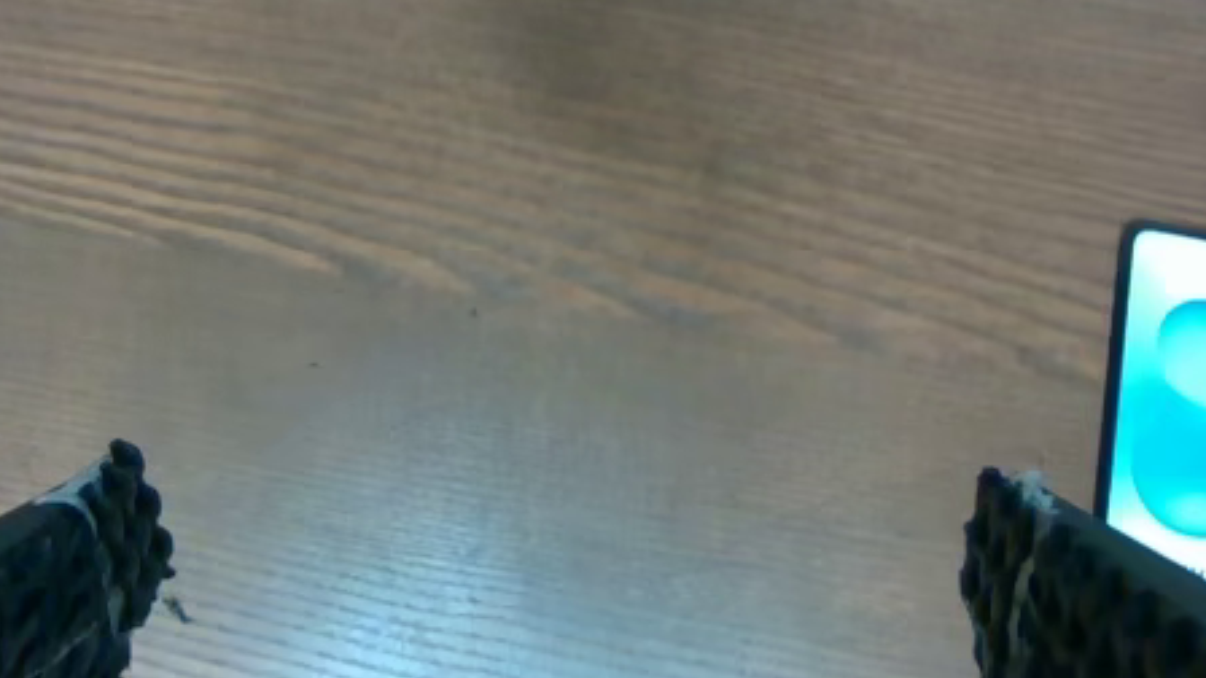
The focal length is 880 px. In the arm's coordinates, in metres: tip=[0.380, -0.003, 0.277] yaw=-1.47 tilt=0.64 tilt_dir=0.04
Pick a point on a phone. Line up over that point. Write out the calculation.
Phone: pixel (1199, 351)
Going straight down, the gripper lands at: (535, 416)
Gap right in the picture ≈ 0.289 m
Gap up in the picture ≈ 0.029 m
Picture right, in the arm's axes = (cos(yaw), sin(yaw)) = (cos(-1.47), sin(-1.47)) = (0.101, -0.995)
Picture up, in the arm's axes = (-sin(yaw), cos(yaw)) = (0.995, 0.101)
Move = gap right × picture right + gap up × picture up = 0.289 × (0.101, -0.995) + 0.029 × (0.995, 0.101) = (0.058, -0.285) m
Target = tip + move = (0.380, -0.003) + (0.058, -0.285) = (0.438, -0.288) m
Length of the move = √(0.058² + (-0.285)²) = 0.291 m
Already lined up (within 0.02 m)? 0.291 ≥ 0.02, so no
